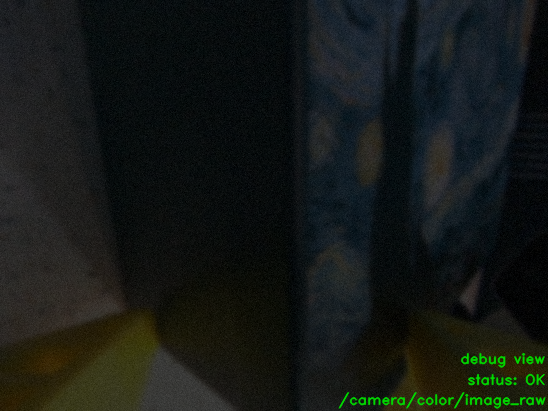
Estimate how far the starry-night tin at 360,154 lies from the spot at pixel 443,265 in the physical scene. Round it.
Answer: 7 cm
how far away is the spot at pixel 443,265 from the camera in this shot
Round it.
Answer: About 10 cm.
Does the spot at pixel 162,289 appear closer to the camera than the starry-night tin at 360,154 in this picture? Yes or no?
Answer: No
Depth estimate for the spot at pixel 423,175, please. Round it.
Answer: About 8 cm.
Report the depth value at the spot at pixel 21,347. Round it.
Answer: About 7 cm.
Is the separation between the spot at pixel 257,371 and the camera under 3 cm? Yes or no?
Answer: No
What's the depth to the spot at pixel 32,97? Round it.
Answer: Looks like 8 cm.
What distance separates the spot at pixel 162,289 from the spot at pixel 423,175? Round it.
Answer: Somewhere around 7 cm.
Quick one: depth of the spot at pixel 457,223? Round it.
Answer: About 11 cm.
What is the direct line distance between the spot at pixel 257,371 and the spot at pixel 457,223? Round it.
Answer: approx 8 cm
